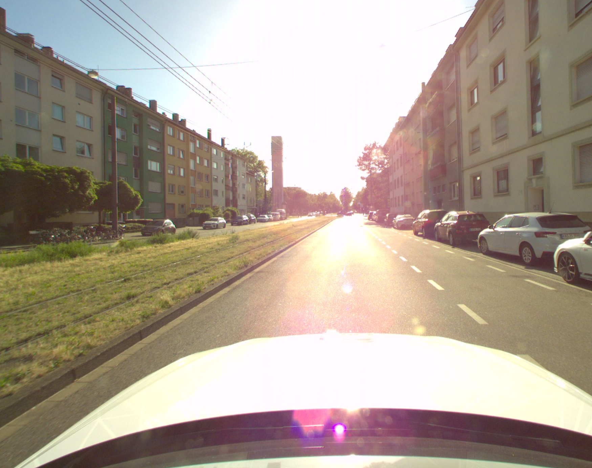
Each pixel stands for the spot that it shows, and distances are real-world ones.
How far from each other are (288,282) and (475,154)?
18864mm

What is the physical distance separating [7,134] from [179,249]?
2262cm

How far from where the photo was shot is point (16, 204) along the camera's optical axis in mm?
22488

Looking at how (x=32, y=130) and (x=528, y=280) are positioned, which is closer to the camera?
(x=528, y=280)

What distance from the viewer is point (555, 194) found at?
12550 mm

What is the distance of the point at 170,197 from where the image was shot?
2033 inches

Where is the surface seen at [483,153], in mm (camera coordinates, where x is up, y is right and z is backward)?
(5081, 12121, -19422)

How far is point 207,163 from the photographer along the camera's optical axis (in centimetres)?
6471

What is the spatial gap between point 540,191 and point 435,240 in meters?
5.83

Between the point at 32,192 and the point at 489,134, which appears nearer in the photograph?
the point at 489,134

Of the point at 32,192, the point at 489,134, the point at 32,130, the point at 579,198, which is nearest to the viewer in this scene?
the point at 579,198

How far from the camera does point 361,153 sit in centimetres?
7140

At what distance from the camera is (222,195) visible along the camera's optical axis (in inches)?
2846

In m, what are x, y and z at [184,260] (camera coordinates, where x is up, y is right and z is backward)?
(-0.84, -3.58, -11.69)

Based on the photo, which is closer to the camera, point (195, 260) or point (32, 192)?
point (195, 260)

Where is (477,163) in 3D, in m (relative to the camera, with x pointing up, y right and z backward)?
(4.62, 12.26, -20.30)

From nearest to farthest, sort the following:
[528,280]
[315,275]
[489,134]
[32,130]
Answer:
[528,280] → [315,275] → [489,134] → [32,130]

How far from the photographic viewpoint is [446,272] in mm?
8282

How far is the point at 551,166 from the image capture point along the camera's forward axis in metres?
12.7

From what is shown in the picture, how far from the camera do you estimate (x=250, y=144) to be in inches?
1000

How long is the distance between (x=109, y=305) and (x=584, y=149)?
15434mm

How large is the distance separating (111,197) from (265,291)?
29.3 meters

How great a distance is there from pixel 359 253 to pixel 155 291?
7.84 metres
